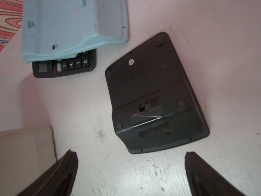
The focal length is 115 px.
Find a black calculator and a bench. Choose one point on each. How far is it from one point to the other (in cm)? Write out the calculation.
Black calculator: at (154, 97), depth ≈ 14.7 cm
Bench: at (241, 61), depth ≈ 13.3 cm
Gap across the image ≈ 10.7 cm
Depth gap = 14.7 - 13.3 = 1.4 cm
Distance = √(gap across the image² + depth gap²) = √(10.7² + 1.4²) = 10.8 cm
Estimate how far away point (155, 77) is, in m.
0.155
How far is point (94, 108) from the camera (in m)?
0.233
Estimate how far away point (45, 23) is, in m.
0.218
